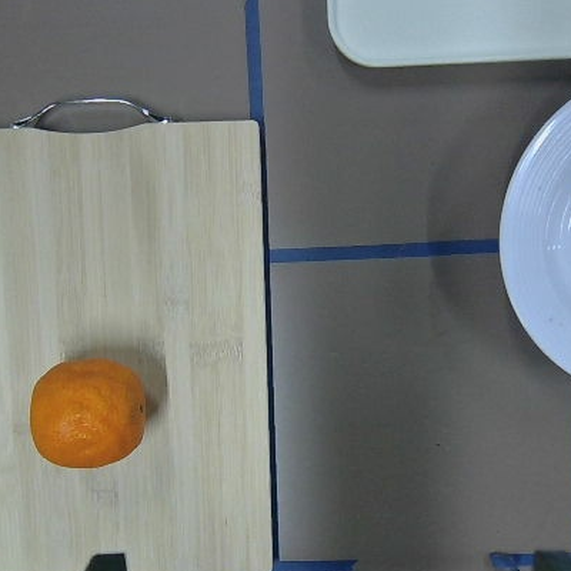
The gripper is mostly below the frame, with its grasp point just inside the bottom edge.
(1) How far sideways must you move the gripper to be aligned with the orange? Give it in inches. No need to be exact. Write numbers in words.
Solution: Five inches left.
(2) Teleop check — nudging the hand 4 inches forward, would it still be short of the orange?
Solution: Yes.
